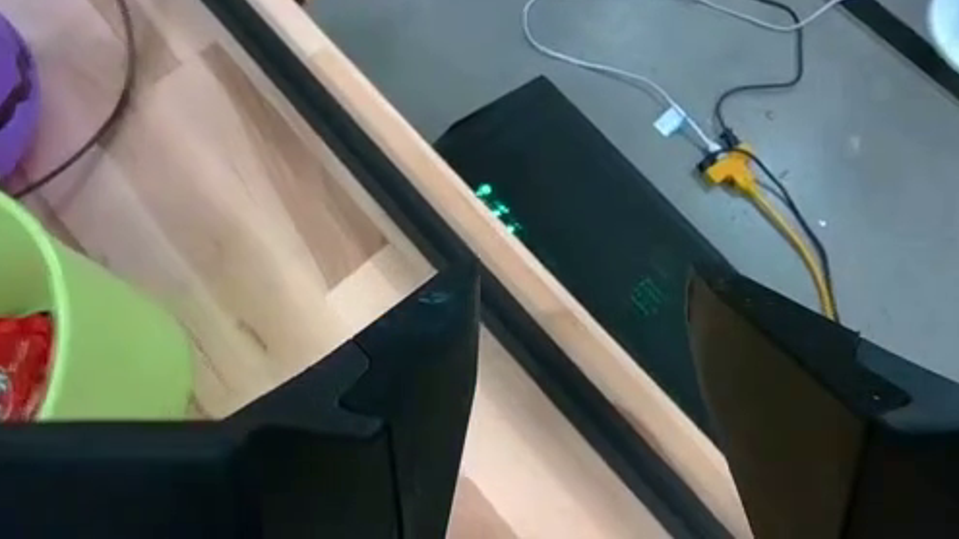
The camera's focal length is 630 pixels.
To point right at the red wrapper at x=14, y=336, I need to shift 26.7 centimetres left and 11.9 centimetres down.
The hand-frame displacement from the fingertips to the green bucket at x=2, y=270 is 26.0 centimetres left, 8.2 centimetres down and 16.1 centimetres forward.
